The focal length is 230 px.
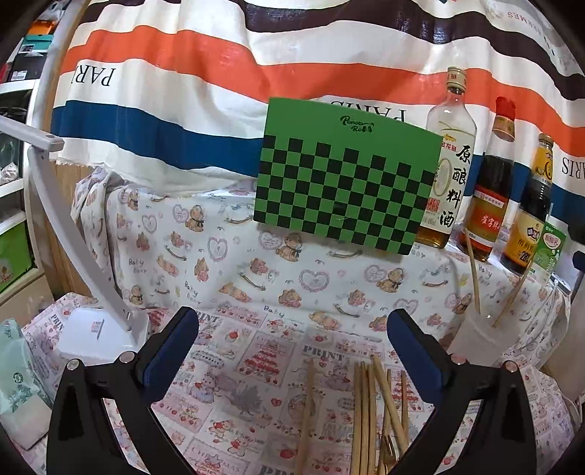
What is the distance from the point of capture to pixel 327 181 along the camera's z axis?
21.0cm

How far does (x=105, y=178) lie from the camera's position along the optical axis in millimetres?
277

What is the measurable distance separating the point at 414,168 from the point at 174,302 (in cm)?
39.5

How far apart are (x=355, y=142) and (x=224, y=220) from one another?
0.179m

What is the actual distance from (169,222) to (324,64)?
0.300 metres

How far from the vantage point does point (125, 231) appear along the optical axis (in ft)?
0.993

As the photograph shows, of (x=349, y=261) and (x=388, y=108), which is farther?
(x=388, y=108)

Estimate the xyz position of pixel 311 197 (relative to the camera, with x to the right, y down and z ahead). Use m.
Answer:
(0.018, -0.039, 0.220)

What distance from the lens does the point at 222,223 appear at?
27.6 centimetres

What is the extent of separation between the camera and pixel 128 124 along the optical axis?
228 mm

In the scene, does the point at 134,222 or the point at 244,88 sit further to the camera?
the point at 134,222

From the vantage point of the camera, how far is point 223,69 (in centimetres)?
21.9

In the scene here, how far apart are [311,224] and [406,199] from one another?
3.96 inches

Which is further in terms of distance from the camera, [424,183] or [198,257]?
[198,257]

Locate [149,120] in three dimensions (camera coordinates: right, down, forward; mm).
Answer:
(-198, -165, 238)

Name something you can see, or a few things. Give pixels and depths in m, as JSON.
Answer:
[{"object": "white desk lamp", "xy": [99, 283], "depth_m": 0.162}]

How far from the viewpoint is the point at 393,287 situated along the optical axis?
0.262m

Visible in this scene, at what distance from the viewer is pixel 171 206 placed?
11.09 inches
